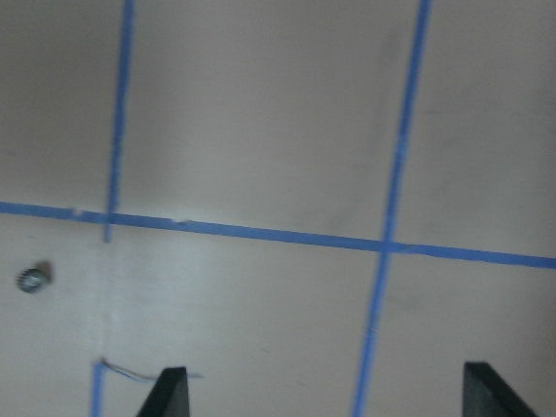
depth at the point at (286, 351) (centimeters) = 42
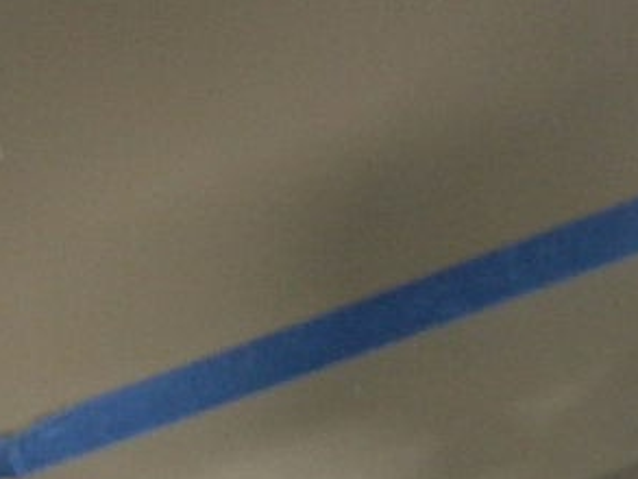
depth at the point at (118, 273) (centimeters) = 21
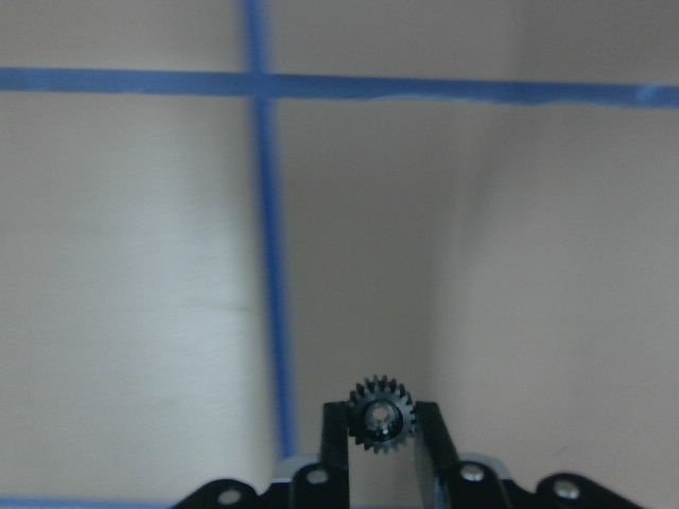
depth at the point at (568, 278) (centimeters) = 26
